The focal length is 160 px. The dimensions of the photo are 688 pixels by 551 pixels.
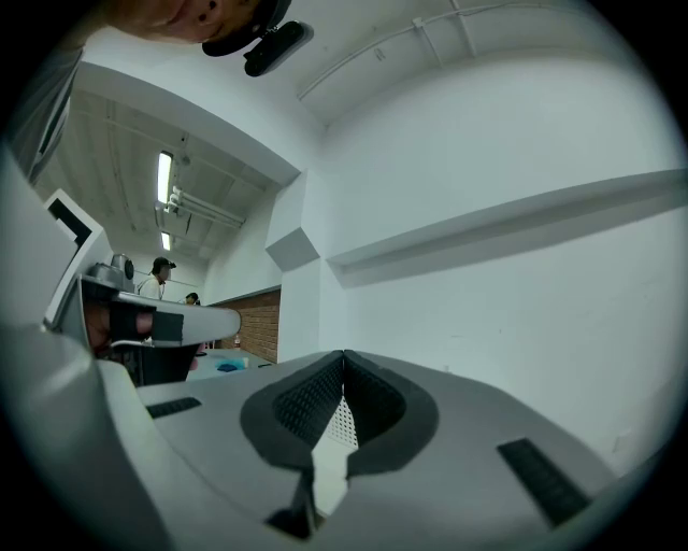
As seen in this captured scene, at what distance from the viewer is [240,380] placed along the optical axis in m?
0.06

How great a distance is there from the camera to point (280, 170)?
981 millimetres

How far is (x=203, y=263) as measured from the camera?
419.5cm

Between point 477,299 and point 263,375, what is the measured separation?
2.399 ft

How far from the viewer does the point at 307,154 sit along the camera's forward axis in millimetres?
1103

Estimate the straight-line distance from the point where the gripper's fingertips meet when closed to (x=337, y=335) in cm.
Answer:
77.4

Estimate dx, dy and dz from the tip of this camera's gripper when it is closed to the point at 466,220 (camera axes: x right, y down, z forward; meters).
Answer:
(0.480, -0.259, 0.418)

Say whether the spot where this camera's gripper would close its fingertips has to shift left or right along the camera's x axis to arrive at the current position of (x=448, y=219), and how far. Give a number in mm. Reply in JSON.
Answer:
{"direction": "right", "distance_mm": 399}

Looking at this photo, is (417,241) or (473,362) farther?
(417,241)

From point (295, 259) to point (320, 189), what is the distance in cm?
49.9

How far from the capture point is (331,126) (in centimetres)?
137.0

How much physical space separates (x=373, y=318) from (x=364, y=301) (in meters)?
0.10

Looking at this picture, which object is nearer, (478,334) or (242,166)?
(478,334)

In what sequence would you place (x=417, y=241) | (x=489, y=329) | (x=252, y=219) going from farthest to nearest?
(x=252, y=219)
(x=417, y=241)
(x=489, y=329)

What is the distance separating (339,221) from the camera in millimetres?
890

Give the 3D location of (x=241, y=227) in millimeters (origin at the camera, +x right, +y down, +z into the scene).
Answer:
(-1793, -804, 2521)

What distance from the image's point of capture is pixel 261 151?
32.00 inches

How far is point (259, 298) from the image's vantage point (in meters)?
1.66

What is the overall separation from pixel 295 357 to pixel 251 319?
1.21 meters

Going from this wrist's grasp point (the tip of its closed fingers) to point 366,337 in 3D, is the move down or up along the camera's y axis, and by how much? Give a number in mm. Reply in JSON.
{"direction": "down", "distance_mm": 273}

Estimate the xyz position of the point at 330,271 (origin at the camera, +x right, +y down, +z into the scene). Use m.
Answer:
(-0.073, -0.010, 0.907)

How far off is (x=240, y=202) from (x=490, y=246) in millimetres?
3303

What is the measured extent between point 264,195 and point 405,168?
85.92 inches

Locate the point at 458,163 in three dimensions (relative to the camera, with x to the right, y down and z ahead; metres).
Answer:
(0.488, -0.469, 0.525)

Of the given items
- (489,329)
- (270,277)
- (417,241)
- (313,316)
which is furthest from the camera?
(270,277)

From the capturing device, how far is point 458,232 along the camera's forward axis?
2.028 ft

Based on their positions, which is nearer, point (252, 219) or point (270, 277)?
point (270, 277)
